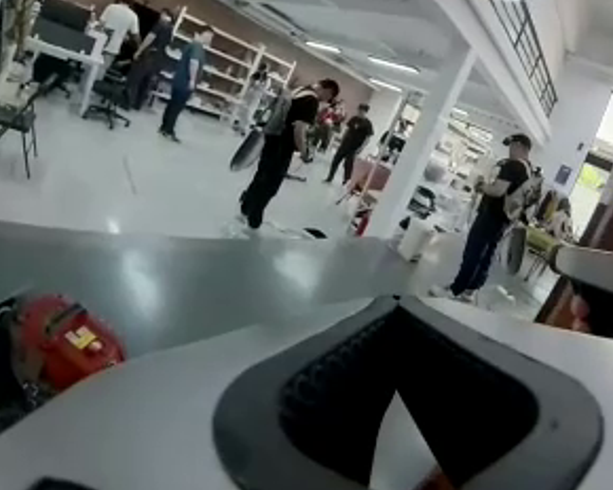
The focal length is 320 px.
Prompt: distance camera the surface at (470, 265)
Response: around 2765 millimetres

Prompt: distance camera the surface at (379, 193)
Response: around 4290 millimetres

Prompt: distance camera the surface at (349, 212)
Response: around 5077 millimetres

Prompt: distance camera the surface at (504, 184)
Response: around 2418 millimetres

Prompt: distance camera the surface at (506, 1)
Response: around 2881 millimetres

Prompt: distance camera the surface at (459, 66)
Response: around 2789 millimetres

